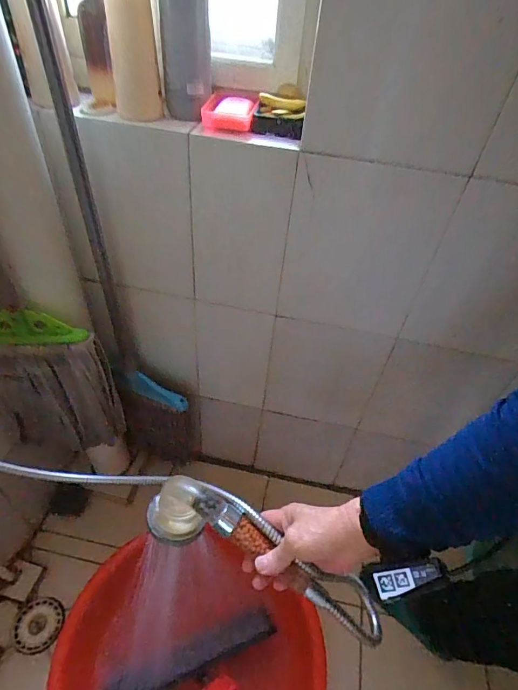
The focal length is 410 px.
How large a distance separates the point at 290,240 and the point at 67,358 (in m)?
0.460

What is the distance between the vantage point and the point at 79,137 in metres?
0.606

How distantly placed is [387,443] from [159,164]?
813mm

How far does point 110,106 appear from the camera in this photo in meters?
0.657

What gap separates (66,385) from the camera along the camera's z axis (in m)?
0.786

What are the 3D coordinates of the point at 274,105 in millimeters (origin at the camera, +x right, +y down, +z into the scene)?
(24, -363, 616)

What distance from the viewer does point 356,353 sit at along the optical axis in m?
0.865

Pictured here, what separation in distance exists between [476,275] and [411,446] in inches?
19.04

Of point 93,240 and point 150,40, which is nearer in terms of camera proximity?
point 150,40

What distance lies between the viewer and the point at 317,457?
1.138m

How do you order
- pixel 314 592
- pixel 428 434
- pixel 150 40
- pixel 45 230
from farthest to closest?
pixel 428 434 → pixel 45 230 → pixel 150 40 → pixel 314 592

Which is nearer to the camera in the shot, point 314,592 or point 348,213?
point 314,592

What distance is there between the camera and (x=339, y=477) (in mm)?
1172

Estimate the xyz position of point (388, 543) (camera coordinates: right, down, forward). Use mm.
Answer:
(129, 198, 406)

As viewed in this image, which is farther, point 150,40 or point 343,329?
point 343,329

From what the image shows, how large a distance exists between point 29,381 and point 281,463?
0.708 meters

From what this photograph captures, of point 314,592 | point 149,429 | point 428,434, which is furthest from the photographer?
point 149,429

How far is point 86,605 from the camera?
0.841 meters

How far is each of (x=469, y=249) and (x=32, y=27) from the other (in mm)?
682

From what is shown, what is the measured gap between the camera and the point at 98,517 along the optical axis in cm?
113.9

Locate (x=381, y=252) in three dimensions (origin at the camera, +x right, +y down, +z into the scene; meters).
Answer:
(0.214, -0.162, 0.712)

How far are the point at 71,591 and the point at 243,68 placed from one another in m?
1.195

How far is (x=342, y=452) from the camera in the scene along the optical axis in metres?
1.108
